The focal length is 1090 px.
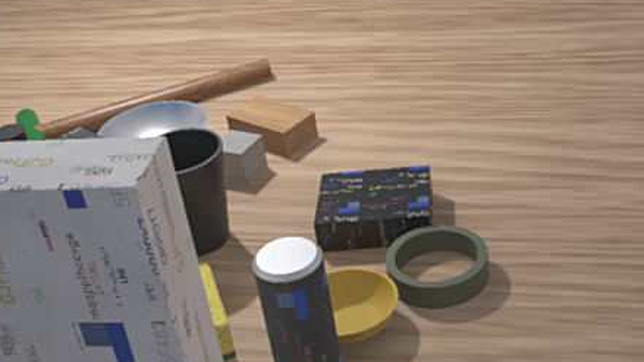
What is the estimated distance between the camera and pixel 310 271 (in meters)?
0.805

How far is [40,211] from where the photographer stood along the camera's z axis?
65.6cm

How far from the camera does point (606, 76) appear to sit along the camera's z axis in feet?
4.119

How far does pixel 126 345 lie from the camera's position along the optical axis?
704mm

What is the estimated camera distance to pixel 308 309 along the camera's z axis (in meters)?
0.818

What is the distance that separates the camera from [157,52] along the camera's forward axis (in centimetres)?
150.0

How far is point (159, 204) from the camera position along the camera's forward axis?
668 millimetres
